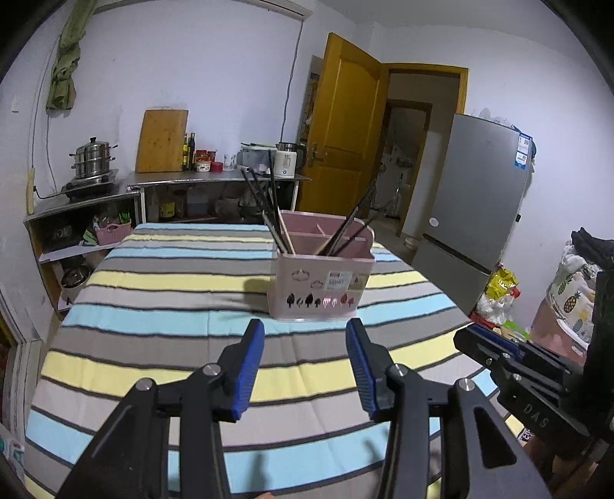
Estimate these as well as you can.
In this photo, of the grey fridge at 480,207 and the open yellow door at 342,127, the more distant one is the open yellow door.
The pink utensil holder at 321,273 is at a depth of 1.1 ft.
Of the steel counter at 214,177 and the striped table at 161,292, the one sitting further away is the steel counter.
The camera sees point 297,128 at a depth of 5.9 ft.
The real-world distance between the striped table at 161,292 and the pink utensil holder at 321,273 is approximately 0.9 ft.
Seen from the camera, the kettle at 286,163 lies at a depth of 4.7 ft.
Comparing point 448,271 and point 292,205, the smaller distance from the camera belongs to point 448,271.
